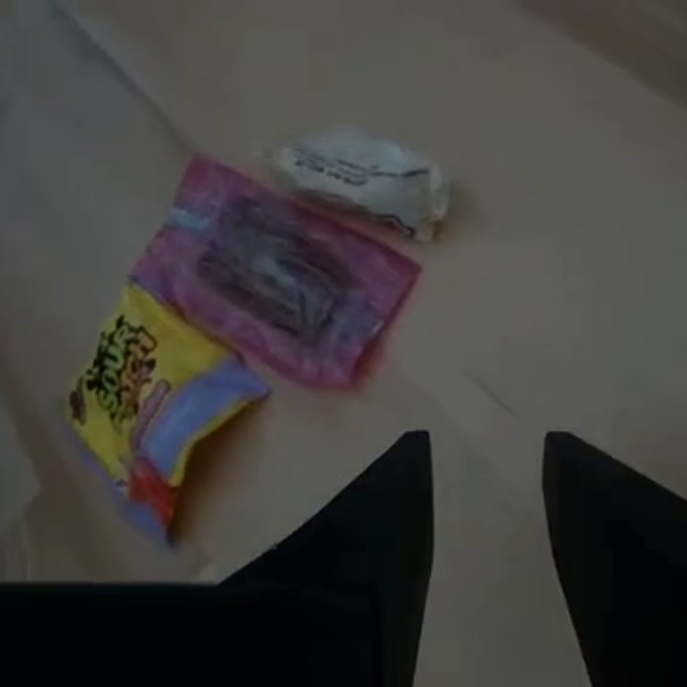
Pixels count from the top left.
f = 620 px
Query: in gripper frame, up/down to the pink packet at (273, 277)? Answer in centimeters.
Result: up by 0.3 centimeters
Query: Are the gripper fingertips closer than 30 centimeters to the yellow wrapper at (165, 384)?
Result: yes
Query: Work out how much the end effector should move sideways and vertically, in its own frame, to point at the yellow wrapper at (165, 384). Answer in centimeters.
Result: left by 10.0 centimeters, down by 2.8 centimeters
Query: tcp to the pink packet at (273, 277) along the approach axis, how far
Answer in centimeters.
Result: 11.6 centimeters
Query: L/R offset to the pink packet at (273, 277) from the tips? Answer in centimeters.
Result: left by 6.7 centimeters
